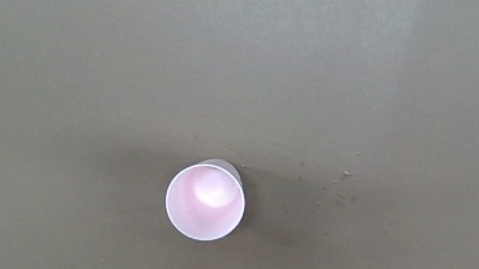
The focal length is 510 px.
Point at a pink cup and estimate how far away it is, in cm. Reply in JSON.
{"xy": [204, 197], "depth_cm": 56.9}
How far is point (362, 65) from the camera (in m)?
0.544
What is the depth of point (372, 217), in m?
0.571
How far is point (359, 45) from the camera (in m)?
0.540
